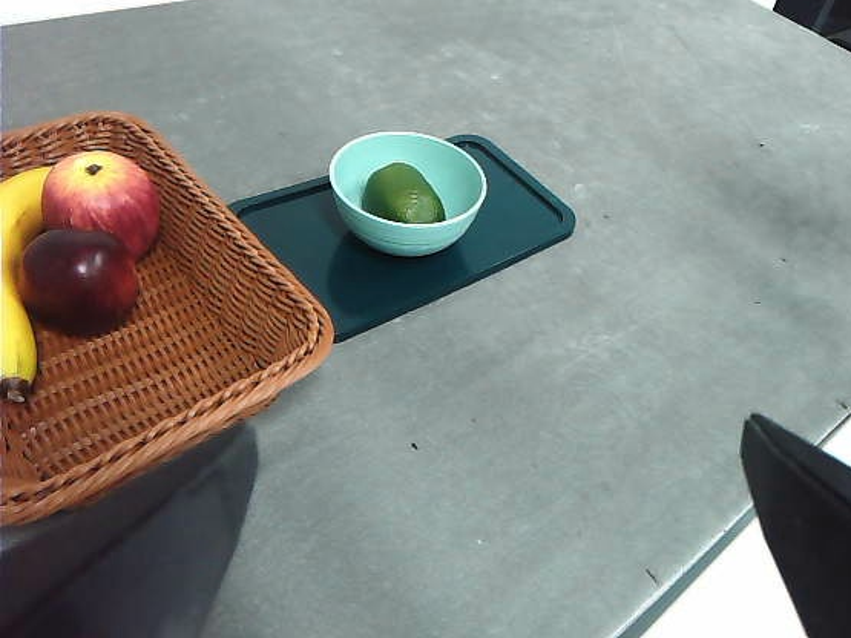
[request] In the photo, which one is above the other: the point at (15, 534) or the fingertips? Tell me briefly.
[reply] The fingertips appear above the point at (15, 534) in the photo.
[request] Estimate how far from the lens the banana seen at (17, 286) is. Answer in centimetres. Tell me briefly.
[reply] 41.6cm.
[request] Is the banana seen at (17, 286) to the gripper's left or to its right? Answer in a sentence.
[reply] I'm going with left.
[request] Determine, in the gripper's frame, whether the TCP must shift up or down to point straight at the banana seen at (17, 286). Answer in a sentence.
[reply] The gripper should go down.
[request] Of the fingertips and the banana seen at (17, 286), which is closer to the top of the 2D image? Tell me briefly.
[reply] The banana seen at (17, 286) is closer to the top edge than the fingertips.
